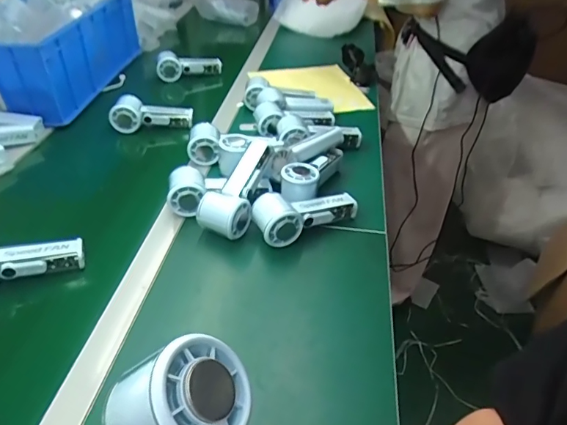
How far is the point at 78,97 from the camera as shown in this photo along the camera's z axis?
0.97 metres

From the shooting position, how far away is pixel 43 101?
0.90m

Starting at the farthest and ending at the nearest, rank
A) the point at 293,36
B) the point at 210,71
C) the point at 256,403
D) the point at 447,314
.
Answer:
the point at 293,36
the point at 447,314
the point at 210,71
the point at 256,403

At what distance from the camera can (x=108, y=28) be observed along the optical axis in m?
1.11

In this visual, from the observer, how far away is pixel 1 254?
1.873ft

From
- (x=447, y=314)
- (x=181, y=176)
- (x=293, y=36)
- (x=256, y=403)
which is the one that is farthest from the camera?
(x=293, y=36)

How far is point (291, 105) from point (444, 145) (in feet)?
1.38

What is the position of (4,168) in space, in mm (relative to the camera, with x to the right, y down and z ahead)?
(-492, -77, 798)

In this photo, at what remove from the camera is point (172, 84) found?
45.75 inches

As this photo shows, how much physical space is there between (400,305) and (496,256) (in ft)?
1.61

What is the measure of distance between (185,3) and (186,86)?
34.20 inches

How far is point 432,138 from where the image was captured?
1072 millimetres

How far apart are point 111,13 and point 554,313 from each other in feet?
4.56

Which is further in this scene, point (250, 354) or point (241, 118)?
point (241, 118)

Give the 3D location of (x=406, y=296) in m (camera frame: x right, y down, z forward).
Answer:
(0.404, 0.275, 1.482)

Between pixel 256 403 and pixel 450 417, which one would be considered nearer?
pixel 256 403

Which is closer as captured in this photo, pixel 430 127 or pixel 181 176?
pixel 181 176

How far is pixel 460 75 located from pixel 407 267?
2.155ft

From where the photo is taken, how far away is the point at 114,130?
93.0 cm

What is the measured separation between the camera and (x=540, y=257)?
1.61 m

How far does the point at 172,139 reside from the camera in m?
0.93

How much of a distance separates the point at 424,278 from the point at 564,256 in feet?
1.63

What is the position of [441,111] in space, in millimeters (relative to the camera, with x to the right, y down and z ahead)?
(346, -223, 993)
